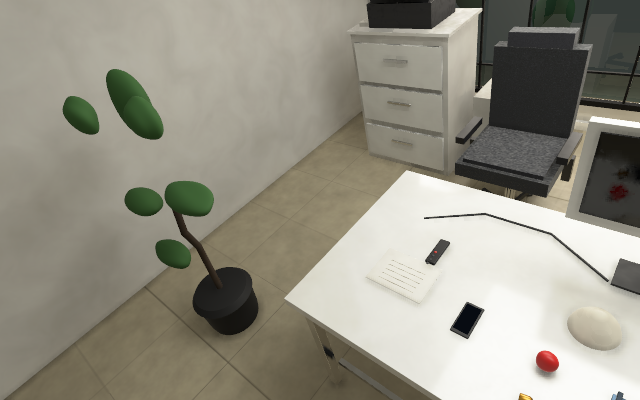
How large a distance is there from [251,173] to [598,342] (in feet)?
9.668

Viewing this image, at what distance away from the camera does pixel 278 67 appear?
354.7 cm

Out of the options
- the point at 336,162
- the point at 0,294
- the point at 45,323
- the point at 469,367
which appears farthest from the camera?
the point at 336,162

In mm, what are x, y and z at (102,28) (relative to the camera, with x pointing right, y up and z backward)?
(-1364, 1076, -2409)

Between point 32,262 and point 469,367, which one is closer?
point 469,367

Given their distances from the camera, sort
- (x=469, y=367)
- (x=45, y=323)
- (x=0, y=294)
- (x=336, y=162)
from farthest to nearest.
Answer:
1. (x=336, y=162)
2. (x=45, y=323)
3. (x=0, y=294)
4. (x=469, y=367)

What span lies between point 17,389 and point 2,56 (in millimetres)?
2190

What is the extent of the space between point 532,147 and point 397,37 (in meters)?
1.271

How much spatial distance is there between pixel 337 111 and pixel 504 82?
2.098 m

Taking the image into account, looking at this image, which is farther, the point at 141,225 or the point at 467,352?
the point at 141,225

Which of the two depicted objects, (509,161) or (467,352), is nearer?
(467,352)

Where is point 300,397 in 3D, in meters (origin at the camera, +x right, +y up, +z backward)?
(-0.112, -1.131, -2.198)

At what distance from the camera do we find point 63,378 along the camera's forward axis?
8.654 ft

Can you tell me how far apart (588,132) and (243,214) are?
9.431 ft

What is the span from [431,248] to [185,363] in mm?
1789

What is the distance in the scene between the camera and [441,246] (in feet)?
5.950

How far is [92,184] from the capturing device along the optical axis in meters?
2.630

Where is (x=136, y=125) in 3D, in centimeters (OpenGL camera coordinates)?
(-83.5, 33.9, -174.7)

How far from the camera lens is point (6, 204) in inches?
90.55

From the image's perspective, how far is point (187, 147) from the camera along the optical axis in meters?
3.088

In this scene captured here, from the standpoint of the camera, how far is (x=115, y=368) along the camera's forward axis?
2.611 m

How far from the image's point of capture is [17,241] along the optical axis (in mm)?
2397

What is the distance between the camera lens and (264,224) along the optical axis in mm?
3449
